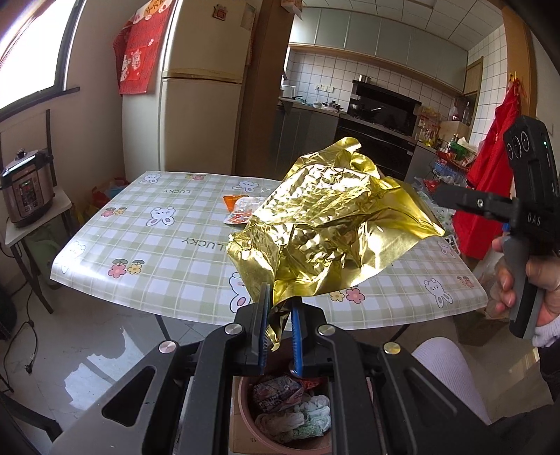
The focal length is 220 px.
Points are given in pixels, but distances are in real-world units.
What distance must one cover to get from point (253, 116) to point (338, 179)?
1179 mm

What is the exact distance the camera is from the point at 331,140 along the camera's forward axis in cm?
224.1

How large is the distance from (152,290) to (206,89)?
0.849 meters

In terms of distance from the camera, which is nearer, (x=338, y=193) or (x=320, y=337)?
(x=320, y=337)

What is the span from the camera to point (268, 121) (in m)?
1.258

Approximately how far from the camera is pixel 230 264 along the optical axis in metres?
0.412

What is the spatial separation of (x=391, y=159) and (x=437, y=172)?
68.0cm

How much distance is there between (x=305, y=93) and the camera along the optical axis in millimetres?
2545

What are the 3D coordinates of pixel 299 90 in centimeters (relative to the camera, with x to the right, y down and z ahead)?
(29.8, -200.4, 254.9)

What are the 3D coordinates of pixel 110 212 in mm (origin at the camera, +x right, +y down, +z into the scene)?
(-475, -56, 473)

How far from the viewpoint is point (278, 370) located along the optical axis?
43.6 cm

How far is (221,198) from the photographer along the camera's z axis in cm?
62.3

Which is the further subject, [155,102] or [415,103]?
[415,103]

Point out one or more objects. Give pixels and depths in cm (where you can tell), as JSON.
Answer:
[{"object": "checked table", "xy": [158, 252], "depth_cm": 39.8}, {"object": "red cloth", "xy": [490, 182]}, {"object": "trash bin", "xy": [245, 406], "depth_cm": 27.3}, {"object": "large crumpled gold foil sheet", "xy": [333, 224], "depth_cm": 10.0}]

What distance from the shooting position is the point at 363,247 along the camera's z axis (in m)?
0.097

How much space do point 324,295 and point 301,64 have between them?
315.8 cm

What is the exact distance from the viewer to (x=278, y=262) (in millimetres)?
106

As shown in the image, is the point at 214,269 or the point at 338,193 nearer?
the point at 338,193
